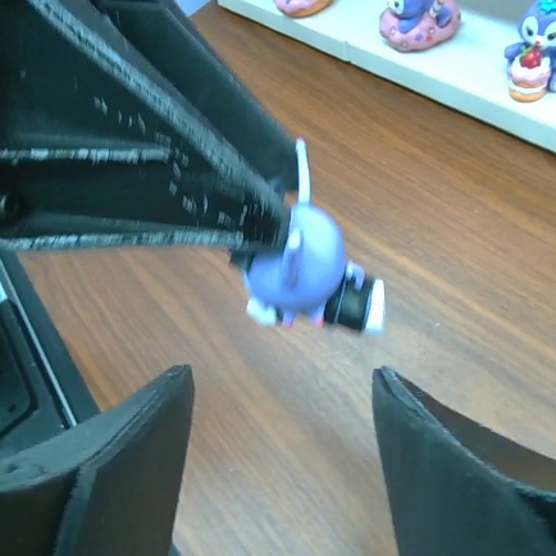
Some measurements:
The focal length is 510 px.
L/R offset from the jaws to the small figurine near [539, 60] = Right 6.7 inches
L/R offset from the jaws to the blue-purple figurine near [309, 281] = Right 0.3 inches
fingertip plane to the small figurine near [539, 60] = 10.2 inches
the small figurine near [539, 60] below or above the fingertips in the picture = Above
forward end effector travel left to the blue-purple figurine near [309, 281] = 0.8 inches
